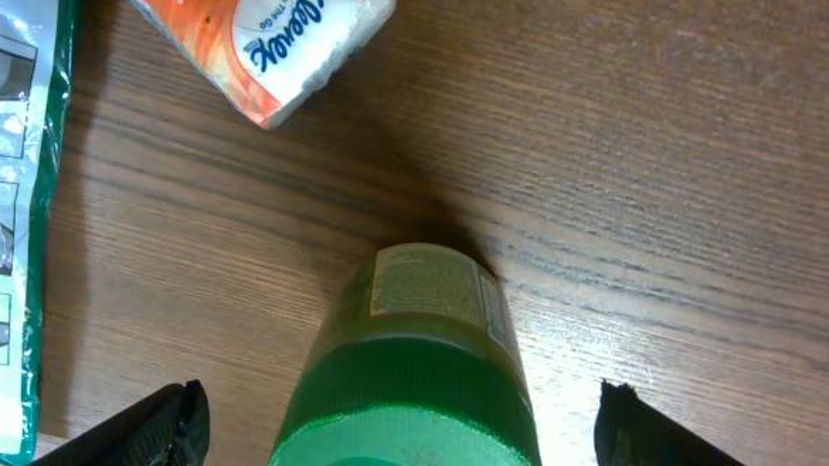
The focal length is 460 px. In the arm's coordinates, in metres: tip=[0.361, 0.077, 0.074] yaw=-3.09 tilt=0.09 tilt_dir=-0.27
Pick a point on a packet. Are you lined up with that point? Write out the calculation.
Packet: at (6, 31)
Where the gripper would land: (387, 413)
Offset right in the picture ≈ -0.123 m
Offset up in the picture ≈ 0.074 m
Picture right, in the arm's axes = (cos(yaw), sin(yaw)) = (cos(-3.09), sin(-3.09)) = (-0.999, -0.052)
Picture up, in the arm's axes = (-sin(yaw), cos(yaw)) = (0.052, -0.999)
Move = offset right × picture right + offset up × picture up = -0.123 × (-0.999, -0.052) + 0.074 × (0.052, -0.999) = (0.127, -0.068) m
Target = tip + move = (0.361, 0.077) + (0.127, -0.068) = (0.488, 0.009) m
Length of the move = √(0.127² + (-0.068)²) = 0.144 m
Lined up (within 0.02 m)? 0.144 ≥ 0.02, so no
